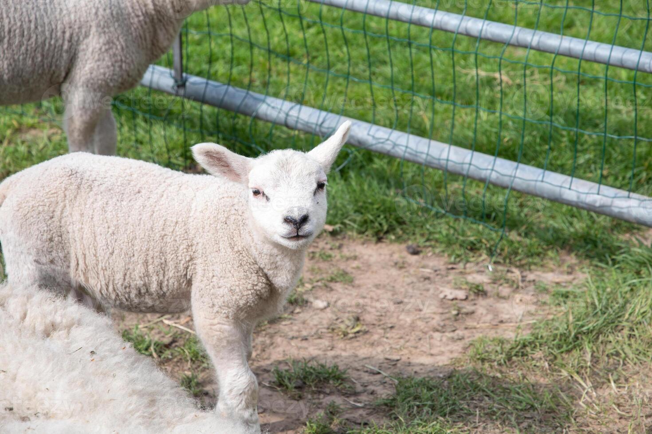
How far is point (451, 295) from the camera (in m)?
4.180
